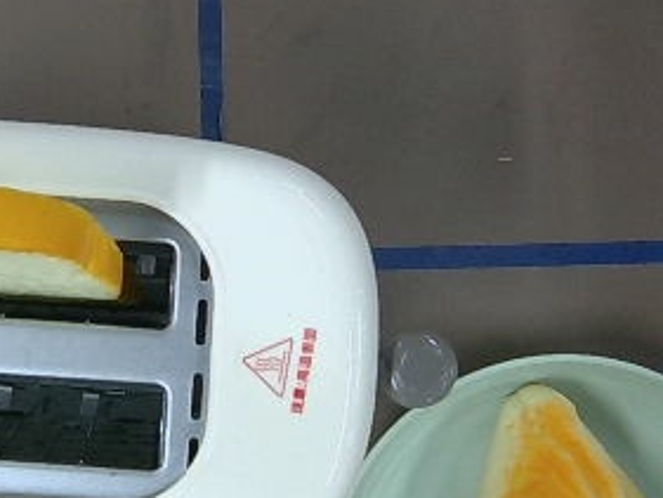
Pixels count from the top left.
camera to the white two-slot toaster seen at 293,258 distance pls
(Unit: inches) It's roughly 12.6in from the lens.
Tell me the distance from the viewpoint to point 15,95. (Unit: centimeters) Depth: 46.4cm.
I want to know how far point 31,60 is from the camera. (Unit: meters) 0.463m or so.
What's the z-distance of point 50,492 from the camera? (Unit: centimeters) I'd say 31.6cm.
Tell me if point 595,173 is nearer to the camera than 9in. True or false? false
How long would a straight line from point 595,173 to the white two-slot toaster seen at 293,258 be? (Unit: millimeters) Best guess: 221mm.
